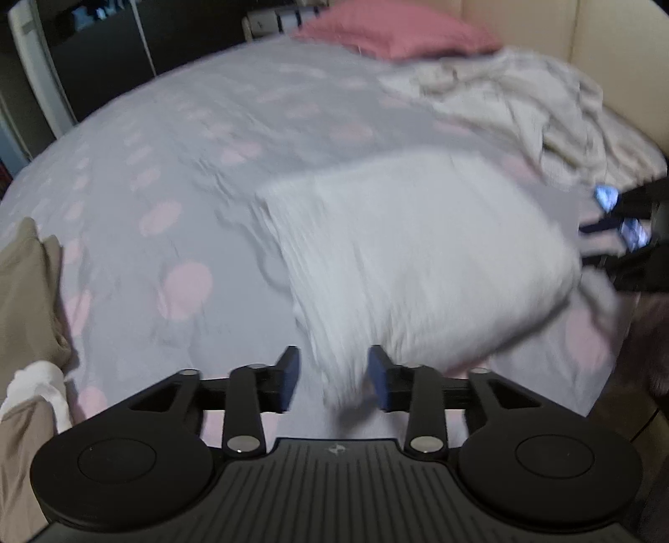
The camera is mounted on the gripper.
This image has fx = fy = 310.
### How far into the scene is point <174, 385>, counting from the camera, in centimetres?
8.3 centimetres.

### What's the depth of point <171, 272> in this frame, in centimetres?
32.7 centimetres.

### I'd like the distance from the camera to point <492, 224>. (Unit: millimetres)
261 millimetres.

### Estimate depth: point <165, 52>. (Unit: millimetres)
1481 millimetres.

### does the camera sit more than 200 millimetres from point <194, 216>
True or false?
True.

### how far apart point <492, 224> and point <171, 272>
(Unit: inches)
13.5 inches.

